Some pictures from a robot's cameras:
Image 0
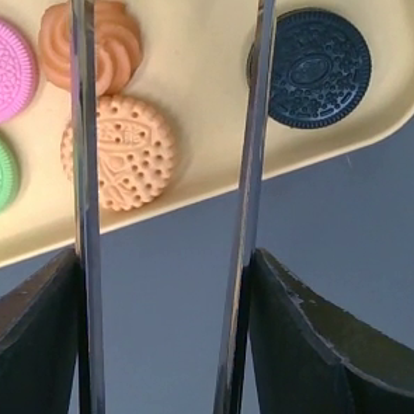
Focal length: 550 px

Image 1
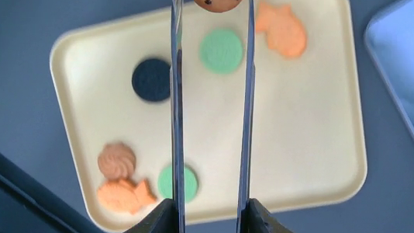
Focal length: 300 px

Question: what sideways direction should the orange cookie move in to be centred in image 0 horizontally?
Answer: right

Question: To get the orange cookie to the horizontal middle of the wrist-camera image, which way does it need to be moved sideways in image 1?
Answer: left

